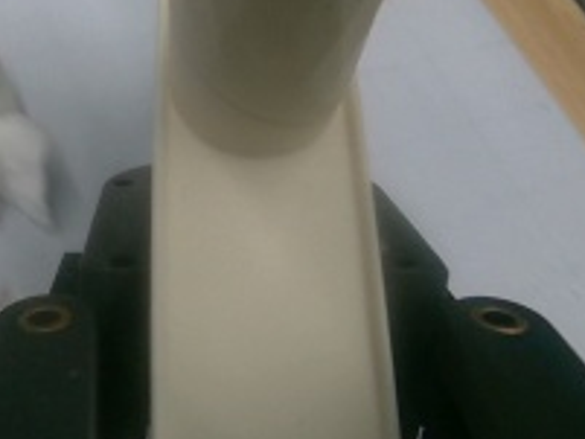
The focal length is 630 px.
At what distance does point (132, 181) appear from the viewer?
0.102m

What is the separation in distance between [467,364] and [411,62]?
7.47 inches

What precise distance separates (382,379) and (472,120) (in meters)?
0.185

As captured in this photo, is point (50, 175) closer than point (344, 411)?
No

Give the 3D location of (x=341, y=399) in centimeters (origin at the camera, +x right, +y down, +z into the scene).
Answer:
(0.5, 2.0, 7.4)

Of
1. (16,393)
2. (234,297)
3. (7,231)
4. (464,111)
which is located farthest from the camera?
(464,111)

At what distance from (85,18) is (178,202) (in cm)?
12.8

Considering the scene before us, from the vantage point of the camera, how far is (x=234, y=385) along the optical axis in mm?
73

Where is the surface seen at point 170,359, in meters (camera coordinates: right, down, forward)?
(-0.014, 0.016, 0.073)

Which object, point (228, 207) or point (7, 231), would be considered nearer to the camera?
point (228, 207)

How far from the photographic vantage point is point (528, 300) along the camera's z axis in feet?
0.707

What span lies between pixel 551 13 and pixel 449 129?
14.5 cm

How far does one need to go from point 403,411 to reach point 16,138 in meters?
0.123

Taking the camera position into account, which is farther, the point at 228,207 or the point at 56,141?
the point at 56,141

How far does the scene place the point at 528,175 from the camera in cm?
24.3

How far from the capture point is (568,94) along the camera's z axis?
309 mm

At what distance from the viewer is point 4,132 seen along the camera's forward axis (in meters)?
0.155

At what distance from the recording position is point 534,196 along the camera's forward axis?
240 mm

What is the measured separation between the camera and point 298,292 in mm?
80

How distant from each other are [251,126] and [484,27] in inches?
8.41

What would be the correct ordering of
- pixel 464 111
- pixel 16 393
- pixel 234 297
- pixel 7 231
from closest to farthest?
pixel 16 393 → pixel 234 297 → pixel 7 231 → pixel 464 111

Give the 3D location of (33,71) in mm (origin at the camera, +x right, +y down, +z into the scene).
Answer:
(-73, -42, 169)

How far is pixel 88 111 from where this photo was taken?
17.2 centimetres
